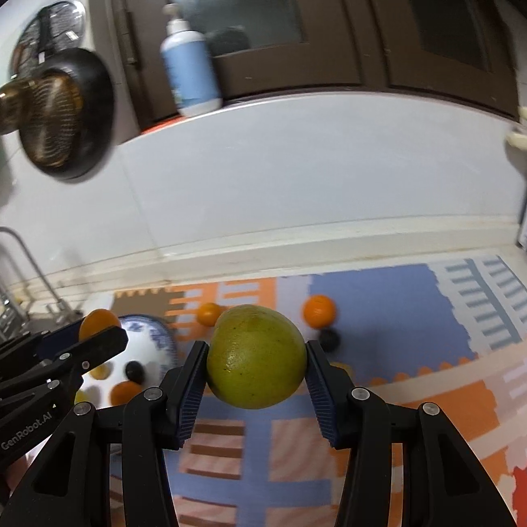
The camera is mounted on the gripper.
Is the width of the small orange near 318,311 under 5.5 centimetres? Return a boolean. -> True
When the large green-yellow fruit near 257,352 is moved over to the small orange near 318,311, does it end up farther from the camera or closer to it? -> Farther.
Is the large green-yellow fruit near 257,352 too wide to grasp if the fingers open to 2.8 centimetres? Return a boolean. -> True
